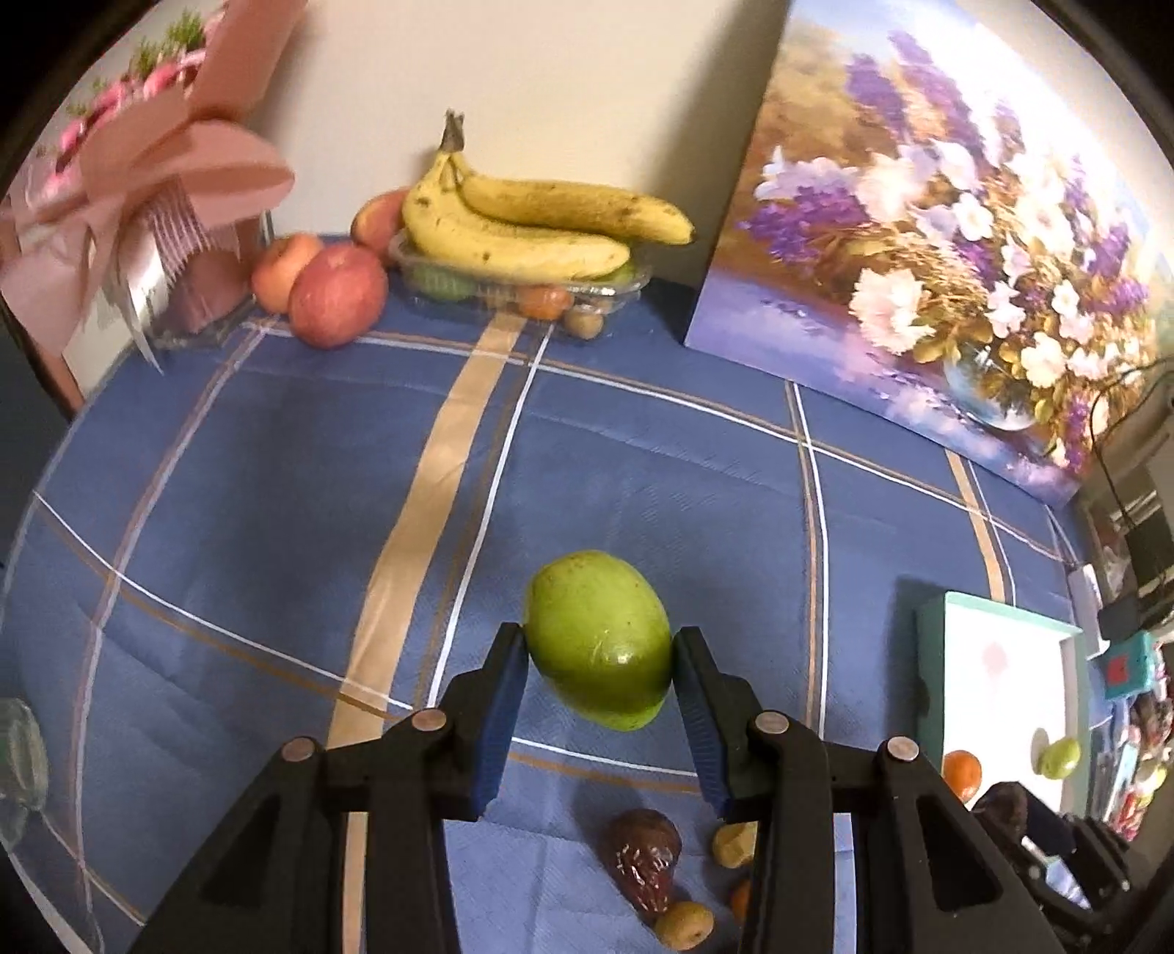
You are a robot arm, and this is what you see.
Prompt: Zoomed in at the top of this image and scrolling down, which of the green fruit seen at (596, 624) or the flower painting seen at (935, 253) comes into view first? Answer in JSON.
Response: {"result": "the flower painting"}

Prompt: Which way, right or left in the camera view, would the green fruit seen at (596, 624) need to slide to close the horizontal gap with the flower painting? Answer in JSON.
Response: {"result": "right"}

Prompt: Which way would a fan aimed from the flower painting at the green fruit seen at (596, 624) push the air, right or left as seen by the camera? Answer in JSON.
Response: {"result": "left"}

Prompt: If the hand sits mid-frame, which side of it, right or left, has more room to spare because of the blue cloth seen at (242, 485)? Answer in JSON.
Response: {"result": "right"}

Prompt: Is the claim 'the flower painting is nearer the camera than the green fruit seen at (596, 624)' true? Answer in JSON.
Response: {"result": "no"}

Prompt: After a vertical flip of this frame, where would the blue cloth seen at (242, 485) appear: left or right? Answer in JSON.
Response: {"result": "left"}

